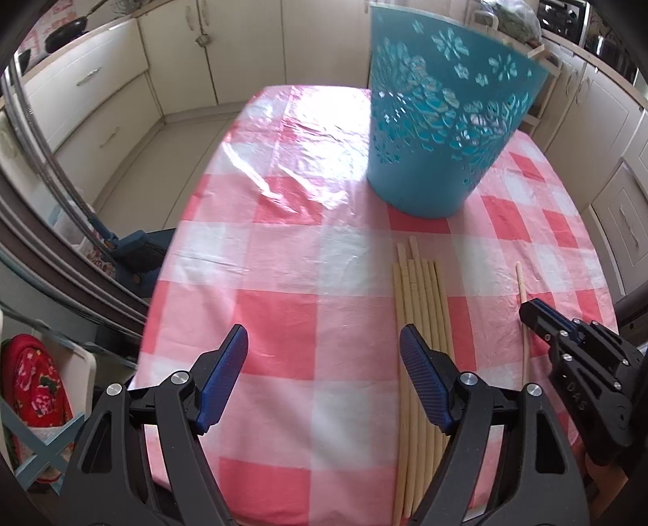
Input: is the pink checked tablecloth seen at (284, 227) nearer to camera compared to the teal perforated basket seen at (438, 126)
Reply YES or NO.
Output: NO
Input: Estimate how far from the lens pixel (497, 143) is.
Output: 11.8 cm
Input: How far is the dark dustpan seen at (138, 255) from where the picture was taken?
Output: 44.8 cm
